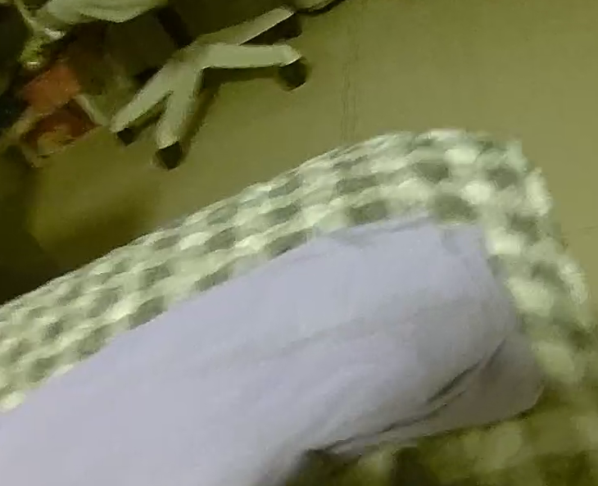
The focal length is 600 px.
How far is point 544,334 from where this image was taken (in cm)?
19.4

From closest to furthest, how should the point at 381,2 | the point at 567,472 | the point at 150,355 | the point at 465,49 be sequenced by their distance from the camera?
the point at 567,472 < the point at 150,355 < the point at 465,49 < the point at 381,2

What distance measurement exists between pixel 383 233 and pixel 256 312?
2.17 inches

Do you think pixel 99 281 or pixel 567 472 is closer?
pixel 567 472

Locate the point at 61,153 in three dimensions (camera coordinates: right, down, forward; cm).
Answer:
(-77.0, -30.3, 186.0)

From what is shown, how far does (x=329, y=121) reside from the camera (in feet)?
3.87

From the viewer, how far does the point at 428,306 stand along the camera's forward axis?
19.4 centimetres

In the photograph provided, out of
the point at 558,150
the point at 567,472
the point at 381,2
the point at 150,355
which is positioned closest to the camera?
the point at 567,472

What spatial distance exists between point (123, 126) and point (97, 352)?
139.1cm

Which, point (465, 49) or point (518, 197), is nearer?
point (518, 197)

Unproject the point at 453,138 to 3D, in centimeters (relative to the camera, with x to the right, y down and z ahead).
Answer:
(7.5, -5.3, 29.3)

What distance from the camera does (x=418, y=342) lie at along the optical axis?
18.6 cm

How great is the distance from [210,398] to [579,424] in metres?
0.12

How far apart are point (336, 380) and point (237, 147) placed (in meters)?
1.13

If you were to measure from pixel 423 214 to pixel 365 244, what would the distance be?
2.8 centimetres

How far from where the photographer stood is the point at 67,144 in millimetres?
1875

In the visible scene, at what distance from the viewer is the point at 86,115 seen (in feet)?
5.99

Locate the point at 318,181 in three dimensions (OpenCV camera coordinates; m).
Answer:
(0.009, -0.029, 0.290)

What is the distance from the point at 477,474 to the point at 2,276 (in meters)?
0.69

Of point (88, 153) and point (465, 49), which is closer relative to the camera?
point (465, 49)

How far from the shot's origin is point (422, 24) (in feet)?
4.37

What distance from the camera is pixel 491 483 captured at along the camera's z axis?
0.15 meters

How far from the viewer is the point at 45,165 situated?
1.86 meters
